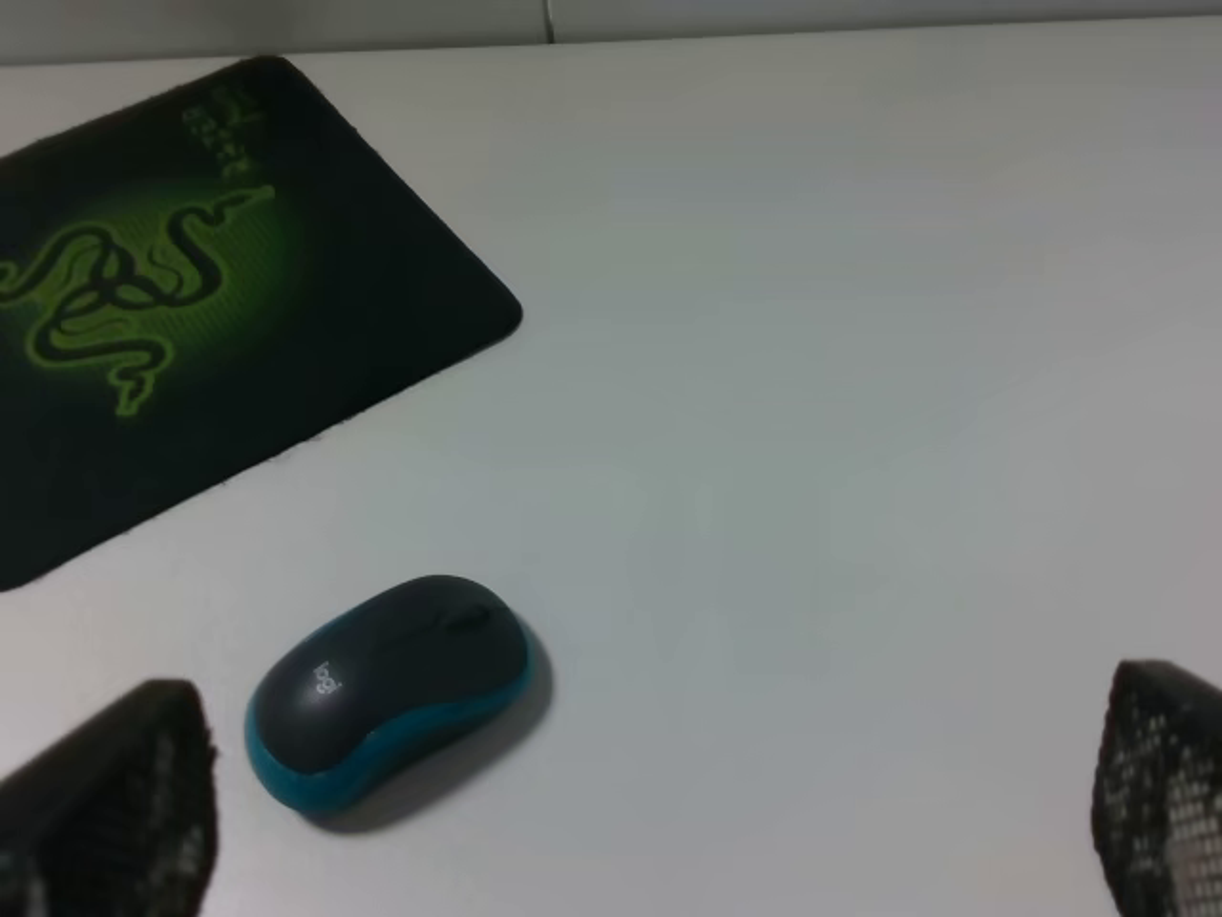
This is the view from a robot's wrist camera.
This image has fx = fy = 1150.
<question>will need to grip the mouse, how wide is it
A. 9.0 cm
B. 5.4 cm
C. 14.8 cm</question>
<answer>B</answer>
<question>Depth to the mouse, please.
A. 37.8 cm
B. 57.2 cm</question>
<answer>A</answer>
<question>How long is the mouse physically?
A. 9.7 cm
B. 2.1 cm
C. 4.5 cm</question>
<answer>A</answer>
